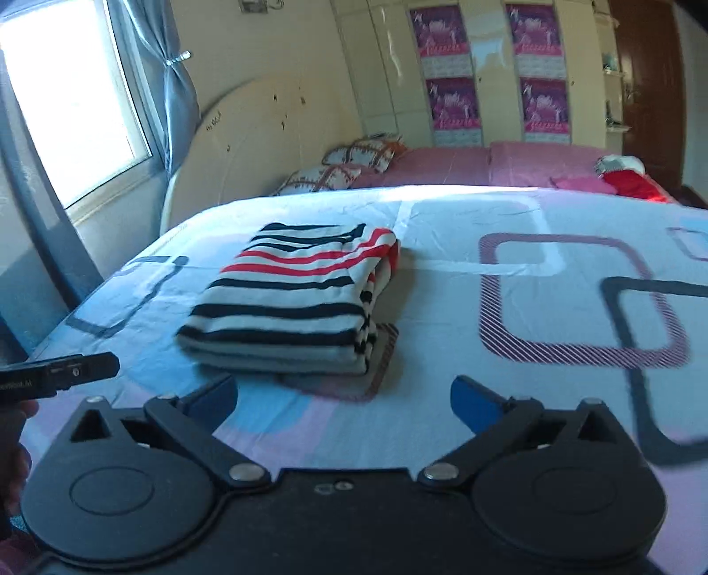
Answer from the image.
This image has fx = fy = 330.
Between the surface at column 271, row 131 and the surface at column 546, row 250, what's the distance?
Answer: About 154.9 centimeters
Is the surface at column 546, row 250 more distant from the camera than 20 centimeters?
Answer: Yes
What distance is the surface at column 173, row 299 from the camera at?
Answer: About 52.6 centimeters
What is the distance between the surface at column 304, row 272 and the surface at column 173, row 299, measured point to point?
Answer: About 27.4 centimeters
